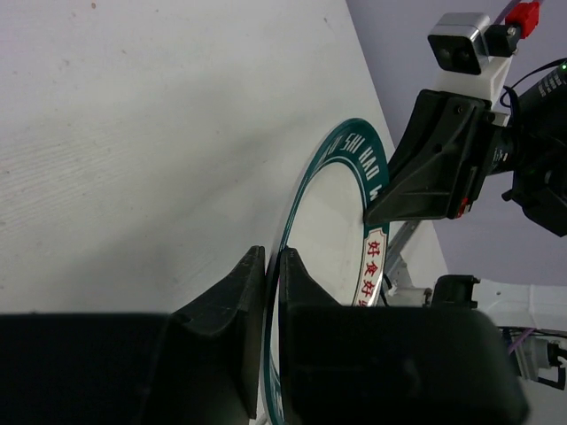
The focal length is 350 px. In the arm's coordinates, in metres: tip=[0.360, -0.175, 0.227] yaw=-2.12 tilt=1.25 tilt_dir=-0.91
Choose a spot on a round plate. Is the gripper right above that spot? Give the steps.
Round plate: pixel (341, 251)
Going straight down, the gripper lands at: (97, 272)
Gap right in the image ≈ 0.114 m
Gap up in the image ≈ 0.013 m
Image right, in the arm's axes = (cos(yaw), sin(yaw)) = (cos(-2.12), sin(-2.12)) = (-0.522, -0.853)
Image up, in the arm's axes = (-sin(yaw), cos(yaw)) = (0.853, -0.522)
Move = gap right × image right + gap up × image up = 0.114 × (-0.522, -0.853) + 0.013 × (0.853, -0.522) = (-0.048, -0.104) m
New position = tip + move = (0.360, -0.175) + (-0.048, -0.104) = (0.312, -0.279) m
Length of the move = √((-0.048)² + (-0.104)²) = 0.115 m
Lined up (within 0.02 m)? 0.115 ≥ 0.02, so no
